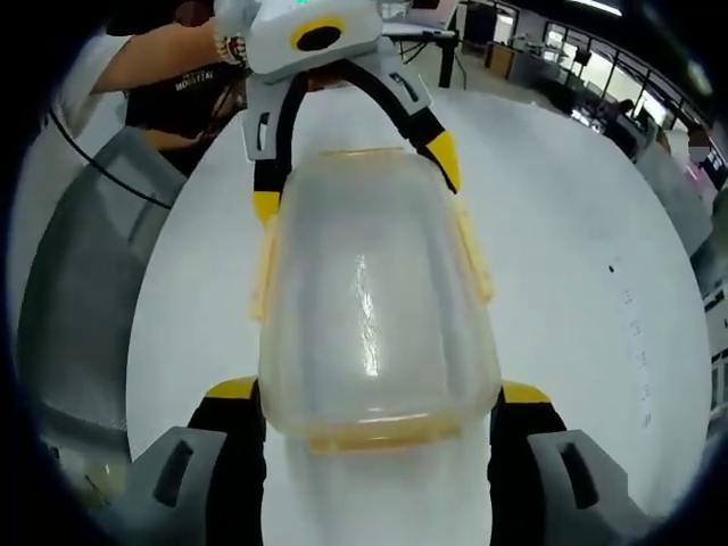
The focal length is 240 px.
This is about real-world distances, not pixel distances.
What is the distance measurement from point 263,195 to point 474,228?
0.186m

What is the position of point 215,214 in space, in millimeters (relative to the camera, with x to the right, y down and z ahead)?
(-190, -75, 238)

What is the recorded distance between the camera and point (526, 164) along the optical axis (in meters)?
0.272

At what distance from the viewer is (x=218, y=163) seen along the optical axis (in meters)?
0.295

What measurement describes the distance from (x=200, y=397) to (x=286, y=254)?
15.7 cm

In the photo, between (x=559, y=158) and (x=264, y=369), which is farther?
(x=559, y=158)

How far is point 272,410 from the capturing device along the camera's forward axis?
77 mm

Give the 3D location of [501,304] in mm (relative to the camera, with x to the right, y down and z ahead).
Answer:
(105, 23, 178)

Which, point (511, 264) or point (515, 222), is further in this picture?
point (515, 222)

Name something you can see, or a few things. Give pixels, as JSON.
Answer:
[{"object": "grey chair", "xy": [80, 296]}]

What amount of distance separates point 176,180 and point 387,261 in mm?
392

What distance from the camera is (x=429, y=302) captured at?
95 mm

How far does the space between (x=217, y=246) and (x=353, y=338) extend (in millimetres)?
209

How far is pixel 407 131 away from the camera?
0.143 metres

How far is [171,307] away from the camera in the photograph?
0.600 feet

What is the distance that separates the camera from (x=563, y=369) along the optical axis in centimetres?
14.7

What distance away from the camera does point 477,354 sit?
0.283ft
